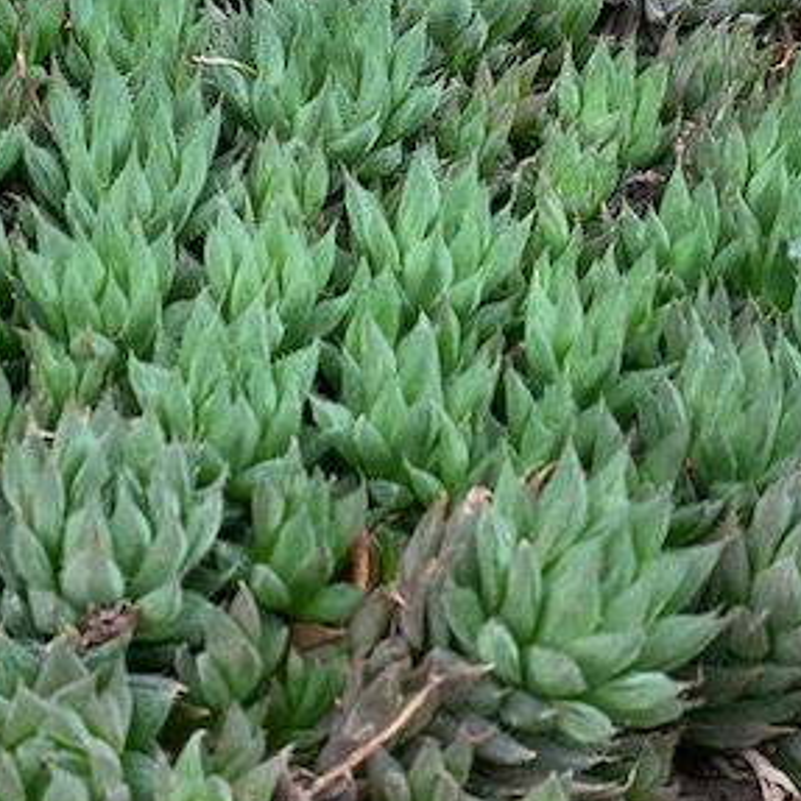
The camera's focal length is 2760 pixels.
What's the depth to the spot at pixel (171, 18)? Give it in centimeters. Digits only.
80.3

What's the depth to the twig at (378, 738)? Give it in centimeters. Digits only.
62.7

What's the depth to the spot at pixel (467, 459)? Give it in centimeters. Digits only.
67.1

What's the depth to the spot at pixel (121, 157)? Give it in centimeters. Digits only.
75.3

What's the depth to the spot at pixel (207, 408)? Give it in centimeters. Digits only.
67.2

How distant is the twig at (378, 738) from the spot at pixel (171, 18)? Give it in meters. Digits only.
0.252

